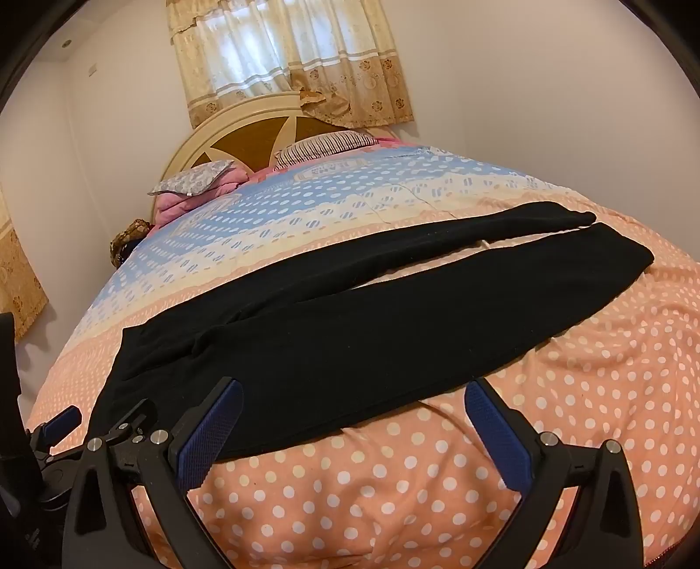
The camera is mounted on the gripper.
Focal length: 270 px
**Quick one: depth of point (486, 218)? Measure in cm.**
It's 34.9 centimetres away.

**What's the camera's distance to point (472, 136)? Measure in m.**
I'd say 1.616 metres.

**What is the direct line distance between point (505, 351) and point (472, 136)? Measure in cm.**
They're about 207.1 centimetres apart.

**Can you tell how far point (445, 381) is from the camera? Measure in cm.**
Close to 19.2 centimetres.

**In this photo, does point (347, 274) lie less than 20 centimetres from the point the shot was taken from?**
No.

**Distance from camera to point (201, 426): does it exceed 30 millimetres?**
Yes.

